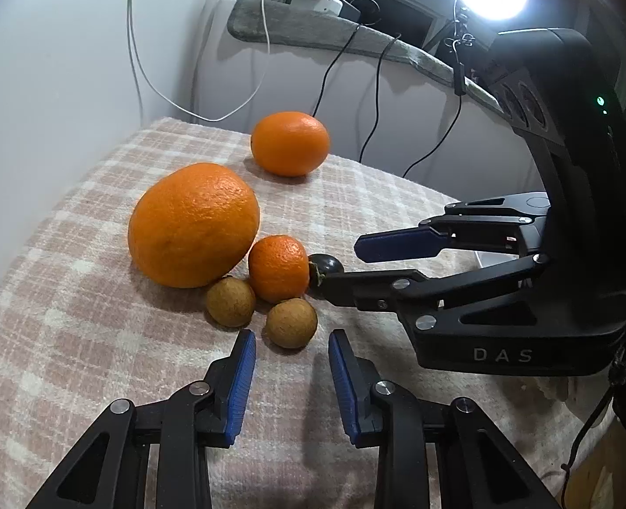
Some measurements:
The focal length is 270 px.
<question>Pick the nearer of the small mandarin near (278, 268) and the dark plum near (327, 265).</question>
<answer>the small mandarin</answer>
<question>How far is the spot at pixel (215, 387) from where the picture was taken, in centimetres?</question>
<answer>~7.6 cm</answer>
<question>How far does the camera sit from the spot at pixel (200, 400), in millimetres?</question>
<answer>~68 mm</answer>
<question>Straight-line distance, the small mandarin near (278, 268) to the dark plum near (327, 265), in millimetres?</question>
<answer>~39 mm</answer>
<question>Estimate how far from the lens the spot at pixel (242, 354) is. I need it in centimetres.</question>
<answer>~9.7 cm</answer>
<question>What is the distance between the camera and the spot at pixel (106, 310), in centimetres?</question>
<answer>~10.8 cm</answer>
